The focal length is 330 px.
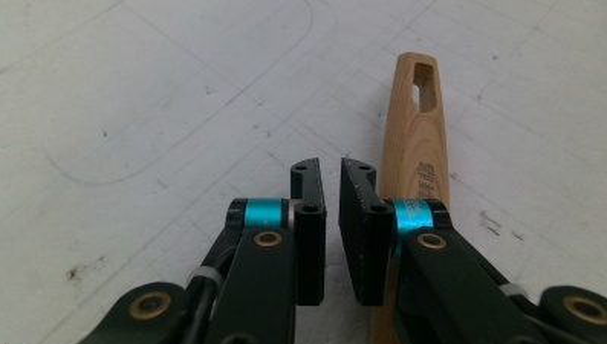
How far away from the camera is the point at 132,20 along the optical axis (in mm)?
177

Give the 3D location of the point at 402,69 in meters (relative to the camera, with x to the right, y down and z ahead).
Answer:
(0.034, -0.035, 0.113)

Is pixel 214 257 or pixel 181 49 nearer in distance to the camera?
pixel 214 257

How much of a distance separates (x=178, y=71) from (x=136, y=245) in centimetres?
8.5

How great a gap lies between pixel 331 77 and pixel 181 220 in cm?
9.1

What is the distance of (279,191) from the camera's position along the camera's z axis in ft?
0.421

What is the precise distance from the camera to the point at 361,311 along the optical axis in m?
0.108

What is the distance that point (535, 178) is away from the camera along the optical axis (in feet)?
0.420

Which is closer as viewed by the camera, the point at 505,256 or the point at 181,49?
the point at 505,256

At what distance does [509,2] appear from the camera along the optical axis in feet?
0.573

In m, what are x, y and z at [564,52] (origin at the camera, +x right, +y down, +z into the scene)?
(0.123, -0.056, 0.157)

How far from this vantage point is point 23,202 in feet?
0.424

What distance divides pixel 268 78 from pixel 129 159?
7.1cm

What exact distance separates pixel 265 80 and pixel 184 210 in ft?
0.229

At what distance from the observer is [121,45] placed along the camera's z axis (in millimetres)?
169

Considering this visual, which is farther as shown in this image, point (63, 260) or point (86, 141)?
point (86, 141)

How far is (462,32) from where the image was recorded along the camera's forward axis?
0.165m

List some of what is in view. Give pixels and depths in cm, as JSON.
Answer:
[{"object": "wooden handle", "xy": [416, 141], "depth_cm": 9.7}]
